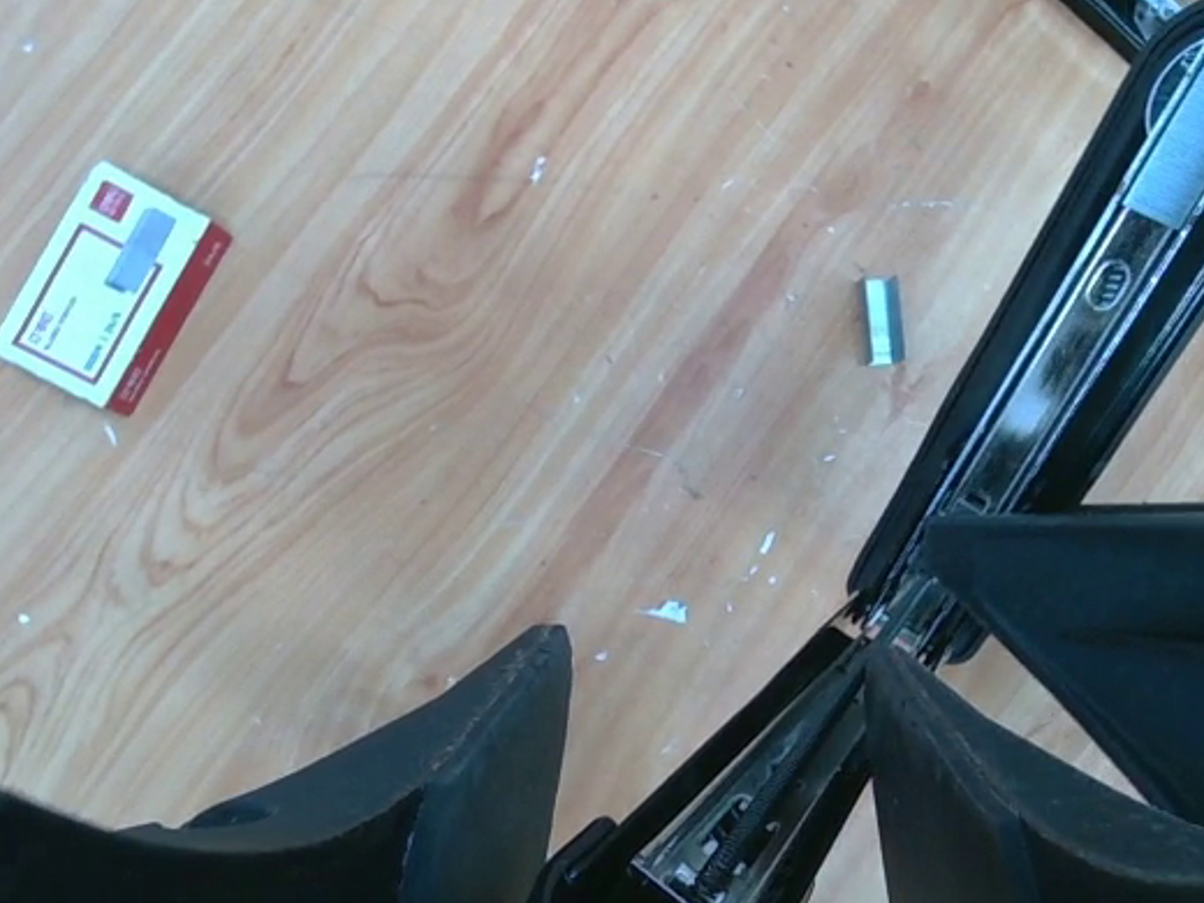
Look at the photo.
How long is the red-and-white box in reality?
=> 6.7cm.
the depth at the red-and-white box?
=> Looks like 27.7cm.
